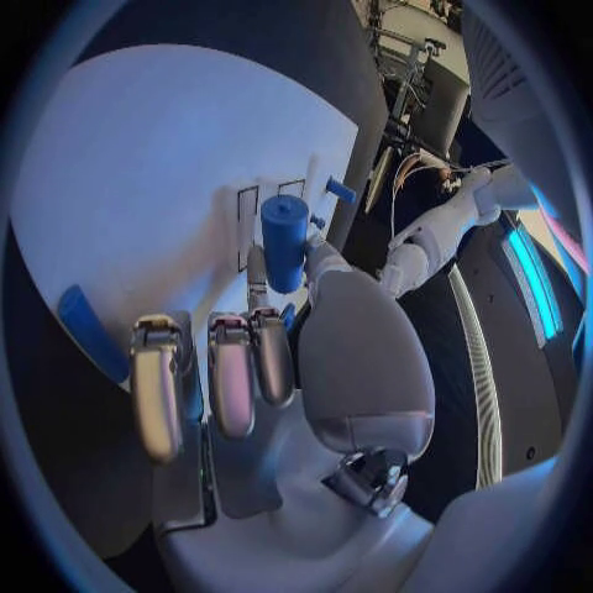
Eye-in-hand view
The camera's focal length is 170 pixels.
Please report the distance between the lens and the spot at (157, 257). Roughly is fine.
~0.08 m
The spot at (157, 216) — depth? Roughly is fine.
~0.07 m
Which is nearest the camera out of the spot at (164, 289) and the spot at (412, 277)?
the spot at (164, 289)
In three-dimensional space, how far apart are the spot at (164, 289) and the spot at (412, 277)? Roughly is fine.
~0.40 m
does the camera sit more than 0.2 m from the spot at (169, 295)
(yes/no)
no
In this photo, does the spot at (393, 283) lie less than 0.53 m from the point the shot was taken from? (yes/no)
yes
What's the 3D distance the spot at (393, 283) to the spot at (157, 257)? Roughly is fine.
~0.37 m
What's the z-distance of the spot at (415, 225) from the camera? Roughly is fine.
~0.31 m
